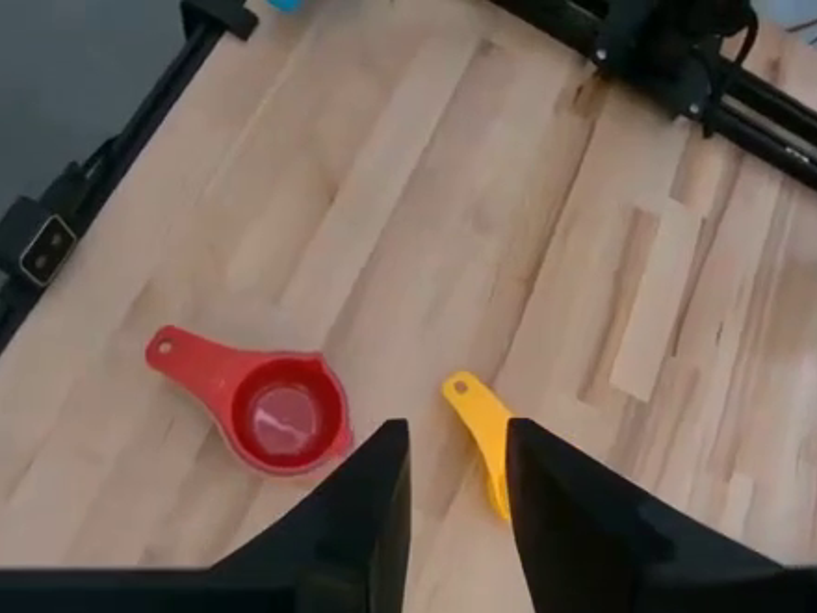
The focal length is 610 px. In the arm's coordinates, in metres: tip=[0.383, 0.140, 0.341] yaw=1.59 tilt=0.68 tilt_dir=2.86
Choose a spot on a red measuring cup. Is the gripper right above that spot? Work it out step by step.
Red measuring cup: pixel (273, 398)
Spot straight below the gripper: (305, 496)
Gap right in the picture ≈ -0.028 m
Gap up in the picture ≈ 0.067 m
Picture right, in the arm's axes = (cos(yaw), sin(yaw)) = (cos(1.59), sin(1.59)) = (-0.019, 1.000)
Picture up, in the arm's axes = (-sin(yaw), cos(yaw)) = (-1.000, -0.019)
Move = gap right · picture right + gap up · picture up = -0.028 · (-0.019, 1.000) + 0.067 · (-1.000, -0.019) = (-0.066, -0.029) m
Goal = tip + move = (0.383, 0.140) + (-0.066, -0.029) = (0.317, 0.111) m
Length of the move = √((-0.066)² + (-0.029)²) = 0.072 m
Lined up (within 0.02 m)? 0.072 ≥ 0.02, so no
